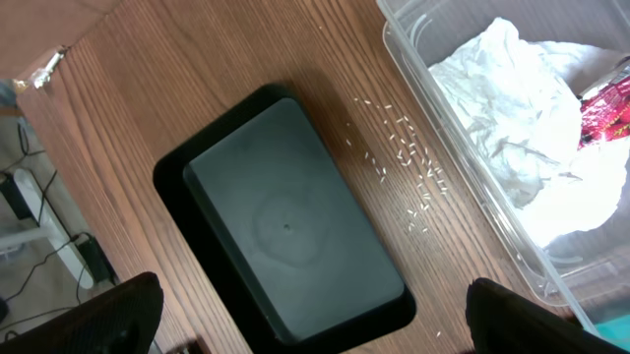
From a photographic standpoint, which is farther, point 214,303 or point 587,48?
point 214,303

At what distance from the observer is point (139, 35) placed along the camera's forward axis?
1.258ft

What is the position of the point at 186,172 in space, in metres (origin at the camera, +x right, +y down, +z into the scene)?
(-0.157, -0.007, 0.386)

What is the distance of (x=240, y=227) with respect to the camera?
380 millimetres

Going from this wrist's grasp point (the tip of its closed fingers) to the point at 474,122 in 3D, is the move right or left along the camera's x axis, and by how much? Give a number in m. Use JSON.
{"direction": "right", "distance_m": 0.128}

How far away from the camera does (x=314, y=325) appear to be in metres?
0.372

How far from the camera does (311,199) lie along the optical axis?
1.166 feet

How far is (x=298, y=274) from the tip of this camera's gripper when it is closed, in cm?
28.5

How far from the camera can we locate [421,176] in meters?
0.327

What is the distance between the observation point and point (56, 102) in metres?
0.424

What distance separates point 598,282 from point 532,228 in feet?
0.275

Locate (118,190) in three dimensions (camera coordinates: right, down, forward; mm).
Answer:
(-259, 16, 417)

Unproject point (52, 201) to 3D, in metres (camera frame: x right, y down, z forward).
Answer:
(-1.337, 0.117, 1.606)

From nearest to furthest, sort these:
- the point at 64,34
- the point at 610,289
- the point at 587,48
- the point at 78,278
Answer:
the point at 587,48 → the point at 610,289 → the point at 64,34 → the point at 78,278

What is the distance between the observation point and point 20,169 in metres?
1.609

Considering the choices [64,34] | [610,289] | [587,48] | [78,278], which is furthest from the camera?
[78,278]

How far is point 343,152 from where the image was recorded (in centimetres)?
34.3

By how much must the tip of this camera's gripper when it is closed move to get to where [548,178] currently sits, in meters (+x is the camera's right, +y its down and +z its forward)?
(0.152, -0.033, 0.111)

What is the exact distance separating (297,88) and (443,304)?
279 millimetres

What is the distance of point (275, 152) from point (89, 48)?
28.2cm

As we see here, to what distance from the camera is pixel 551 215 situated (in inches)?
10.96

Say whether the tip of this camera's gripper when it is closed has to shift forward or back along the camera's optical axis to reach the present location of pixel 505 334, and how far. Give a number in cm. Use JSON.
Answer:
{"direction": "back", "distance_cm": 1.7}

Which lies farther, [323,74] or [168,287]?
[168,287]

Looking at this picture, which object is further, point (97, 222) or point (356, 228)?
point (97, 222)

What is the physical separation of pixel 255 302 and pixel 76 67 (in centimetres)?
37.8

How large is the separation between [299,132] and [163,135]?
17.4cm

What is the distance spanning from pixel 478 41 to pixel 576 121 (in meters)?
0.103
